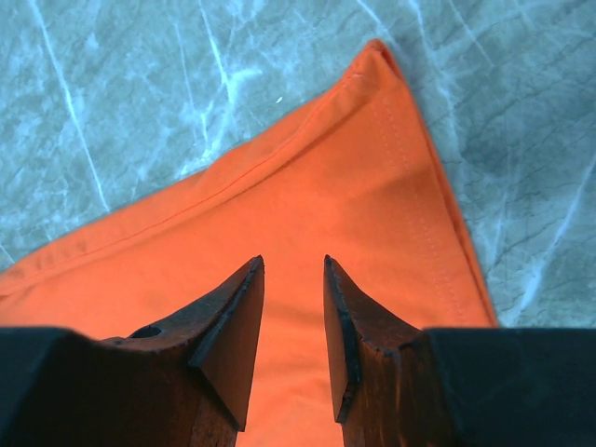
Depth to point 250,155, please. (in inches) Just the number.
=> 7.8
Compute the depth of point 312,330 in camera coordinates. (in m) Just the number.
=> 0.223
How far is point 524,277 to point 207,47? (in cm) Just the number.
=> 19.3
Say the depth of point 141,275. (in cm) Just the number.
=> 26.2
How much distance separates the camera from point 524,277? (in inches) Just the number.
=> 6.7
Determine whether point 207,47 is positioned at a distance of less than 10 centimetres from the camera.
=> No.
